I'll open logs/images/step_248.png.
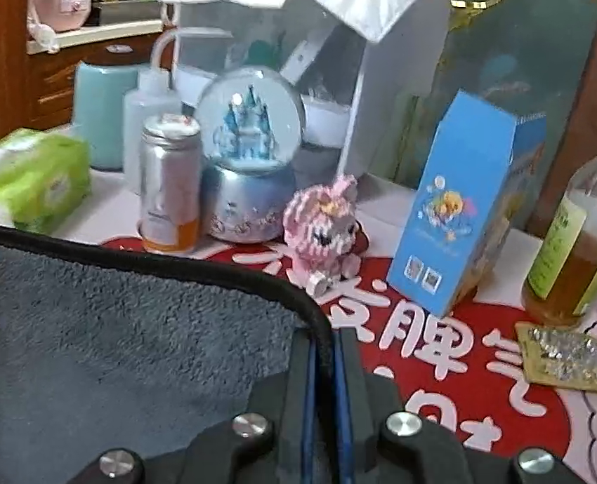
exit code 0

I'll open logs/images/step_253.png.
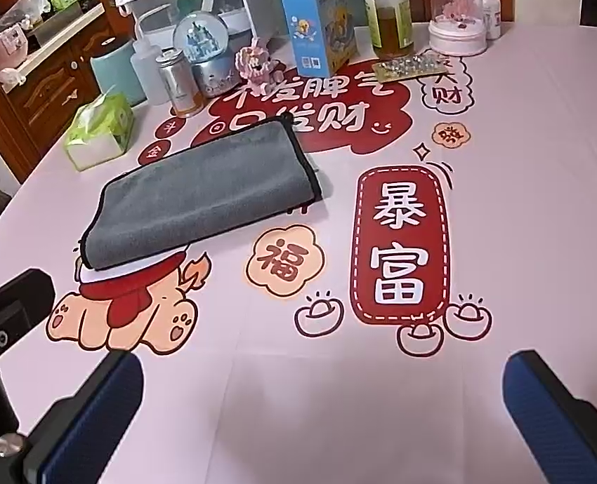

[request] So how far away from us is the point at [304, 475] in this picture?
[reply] about 293 millimetres
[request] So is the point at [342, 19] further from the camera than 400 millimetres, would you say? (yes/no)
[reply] yes
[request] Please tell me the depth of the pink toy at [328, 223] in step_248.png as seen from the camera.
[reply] about 328 millimetres
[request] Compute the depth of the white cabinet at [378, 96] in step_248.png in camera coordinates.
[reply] about 431 millimetres
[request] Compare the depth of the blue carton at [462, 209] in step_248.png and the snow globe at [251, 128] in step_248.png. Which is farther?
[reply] the snow globe
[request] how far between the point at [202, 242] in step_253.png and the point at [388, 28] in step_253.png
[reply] about 461 millimetres
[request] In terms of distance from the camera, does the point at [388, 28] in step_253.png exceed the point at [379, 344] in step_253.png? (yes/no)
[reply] yes
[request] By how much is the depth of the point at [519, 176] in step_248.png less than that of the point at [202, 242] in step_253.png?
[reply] 186 millimetres
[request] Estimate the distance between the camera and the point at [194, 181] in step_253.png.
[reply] about 550 millimetres
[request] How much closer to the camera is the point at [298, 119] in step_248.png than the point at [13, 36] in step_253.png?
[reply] 939 millimetres
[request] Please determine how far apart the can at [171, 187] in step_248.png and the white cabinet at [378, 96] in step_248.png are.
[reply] about 240 millimetres
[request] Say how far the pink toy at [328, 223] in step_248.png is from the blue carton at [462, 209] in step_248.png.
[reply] about 102 millimetres
